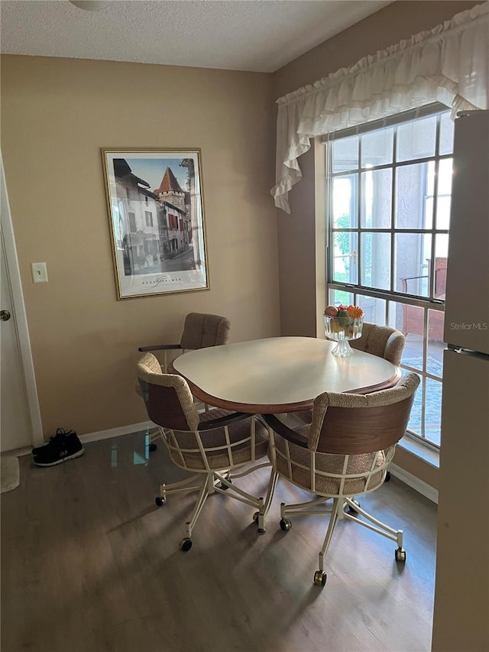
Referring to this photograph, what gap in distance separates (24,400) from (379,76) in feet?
9.50

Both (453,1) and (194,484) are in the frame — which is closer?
(453,1)

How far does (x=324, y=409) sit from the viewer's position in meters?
1.82

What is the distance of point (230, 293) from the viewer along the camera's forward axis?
3707 mm

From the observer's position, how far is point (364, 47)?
2.58 metres

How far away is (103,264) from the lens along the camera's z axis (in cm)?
328

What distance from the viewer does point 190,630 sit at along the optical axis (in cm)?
185

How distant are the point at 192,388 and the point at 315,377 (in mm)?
574

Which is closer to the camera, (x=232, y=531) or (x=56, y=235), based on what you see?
(x=232, y=531)

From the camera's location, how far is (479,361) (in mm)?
1122

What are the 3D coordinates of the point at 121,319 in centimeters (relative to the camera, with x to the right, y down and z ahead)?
(-87, -5, 340)

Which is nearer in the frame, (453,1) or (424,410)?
(453,1)

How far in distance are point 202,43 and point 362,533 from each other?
2831 millimetres

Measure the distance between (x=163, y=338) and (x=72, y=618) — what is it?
1.95 meters

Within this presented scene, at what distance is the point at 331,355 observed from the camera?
2580 millimetres

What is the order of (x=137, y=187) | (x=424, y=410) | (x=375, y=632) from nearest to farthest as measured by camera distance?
(x=375, y=632), (x=424, y=410), (x=137, y=187)

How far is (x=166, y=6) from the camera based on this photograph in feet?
7.54

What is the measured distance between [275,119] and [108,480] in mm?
2738

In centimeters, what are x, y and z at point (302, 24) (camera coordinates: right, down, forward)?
(31, -163, 262)

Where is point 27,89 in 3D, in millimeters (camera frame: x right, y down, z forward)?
(-1299, -1416, 2904)

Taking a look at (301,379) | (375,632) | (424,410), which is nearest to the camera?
(375,632)

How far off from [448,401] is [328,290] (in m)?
2.22

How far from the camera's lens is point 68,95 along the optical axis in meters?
3.01
